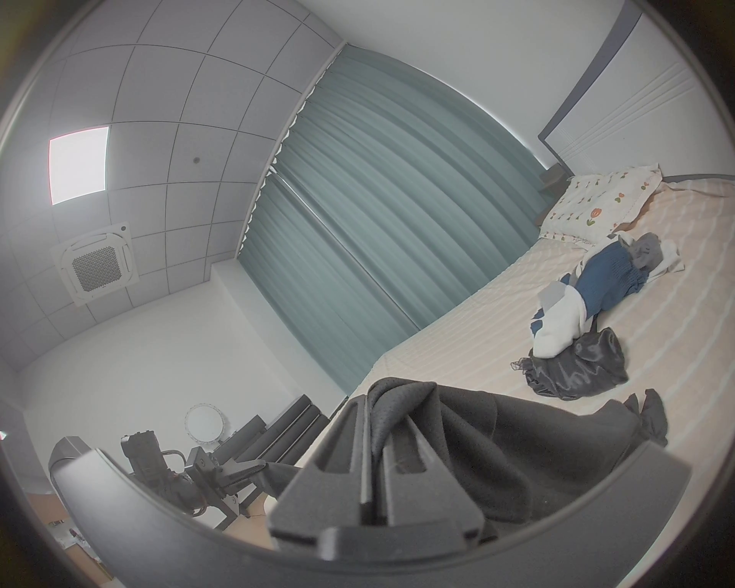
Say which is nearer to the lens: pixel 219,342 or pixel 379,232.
pixel 379,232

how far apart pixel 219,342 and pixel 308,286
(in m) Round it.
1.6

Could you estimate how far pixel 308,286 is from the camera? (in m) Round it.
2.4

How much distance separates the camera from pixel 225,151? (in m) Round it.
1.5

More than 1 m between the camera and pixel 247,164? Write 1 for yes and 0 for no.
1

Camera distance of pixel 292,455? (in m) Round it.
1.8

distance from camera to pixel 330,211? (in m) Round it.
1.9

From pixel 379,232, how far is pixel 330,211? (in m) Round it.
0.6

